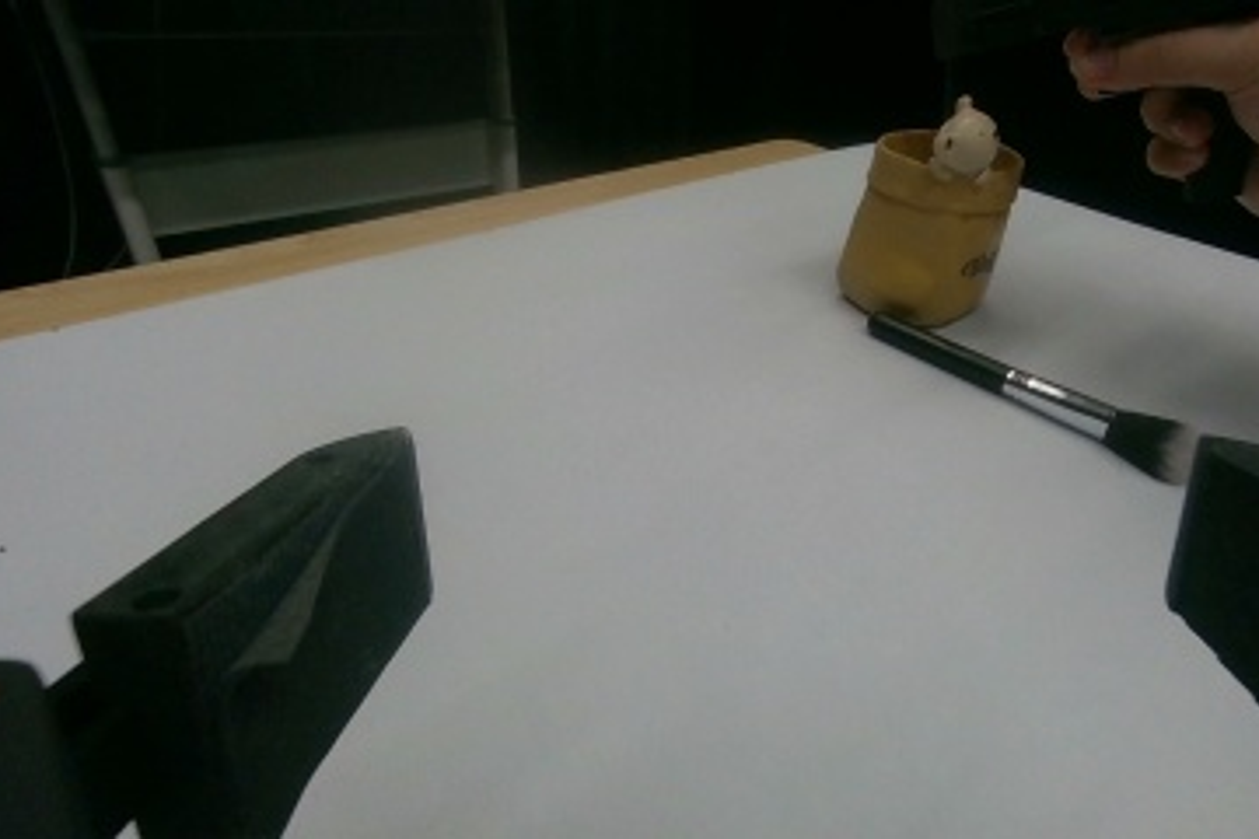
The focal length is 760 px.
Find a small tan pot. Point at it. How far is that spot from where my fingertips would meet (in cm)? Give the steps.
Where the fingertips would meet: pixel (787, 471), depth ≈ 11.4 cm
Small tan pot: pixel (918, 256), depth ≈ 35.7 cm
Ahead = object depth - fingertip depth = 35.7 - 11.4 = 24.3 cm
Right of the fingertips ≈ 8.2 cm
Down from the fingertips ≈ -8.5 cm
Straight-line distance = sqrt(ahead^2 + right^2 + down^2) = sqrt(24.3^2 + 8.2^2 + (-8.5)^2) = 27.0 cm
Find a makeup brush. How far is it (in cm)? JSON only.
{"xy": [1148, 442], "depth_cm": 29.3}
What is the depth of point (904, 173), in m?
0.35
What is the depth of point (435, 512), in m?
0.24
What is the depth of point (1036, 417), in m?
0.33
